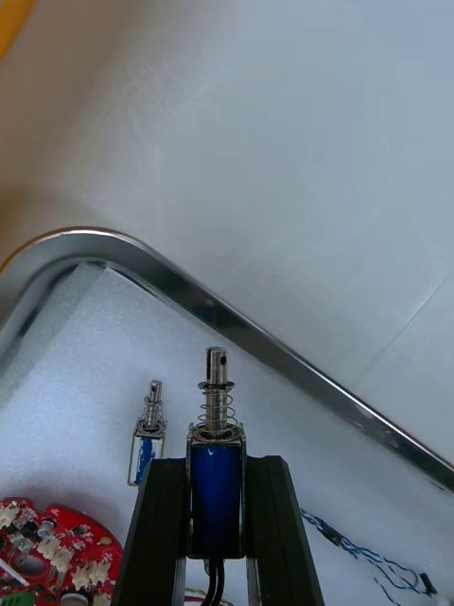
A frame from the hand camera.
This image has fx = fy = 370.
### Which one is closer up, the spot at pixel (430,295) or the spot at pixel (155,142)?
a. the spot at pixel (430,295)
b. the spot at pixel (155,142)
b

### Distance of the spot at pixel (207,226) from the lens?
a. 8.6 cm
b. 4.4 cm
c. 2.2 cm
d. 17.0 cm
d

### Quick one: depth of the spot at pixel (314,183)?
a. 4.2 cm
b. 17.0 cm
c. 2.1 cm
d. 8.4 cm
b

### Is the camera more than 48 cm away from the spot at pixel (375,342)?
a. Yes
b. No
b

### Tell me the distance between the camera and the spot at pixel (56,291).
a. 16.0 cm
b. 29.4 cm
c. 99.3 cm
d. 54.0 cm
a

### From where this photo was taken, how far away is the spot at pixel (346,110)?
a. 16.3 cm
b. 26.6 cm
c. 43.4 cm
a

